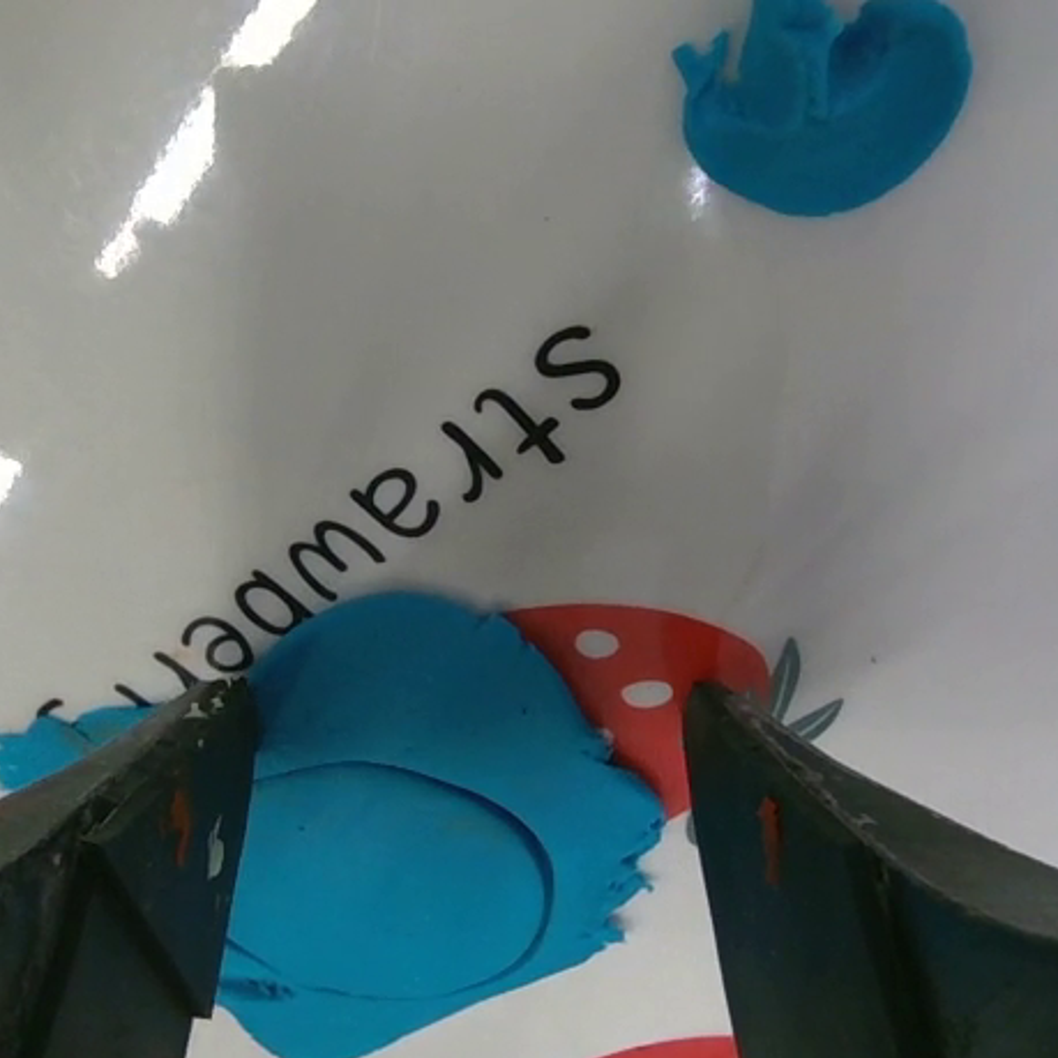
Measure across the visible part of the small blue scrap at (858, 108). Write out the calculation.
True size: about 2.9 cm
Opposite edges: (683, 108), (962, 108)
Size in pixels = 962 - 683 = 279 px
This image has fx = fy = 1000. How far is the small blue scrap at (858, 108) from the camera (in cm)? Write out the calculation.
Depth = focal length * true size / size in pixels = 1000 * 2.9 / 279 = 10.4 cm
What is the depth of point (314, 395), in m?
0.123
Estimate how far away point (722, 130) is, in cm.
10.4
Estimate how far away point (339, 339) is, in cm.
11.9
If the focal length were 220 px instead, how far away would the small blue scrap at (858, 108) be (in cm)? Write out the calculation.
Depth = focal length * true size / size in pixels = 220 * 2.9 / 279 = 2.3 cm
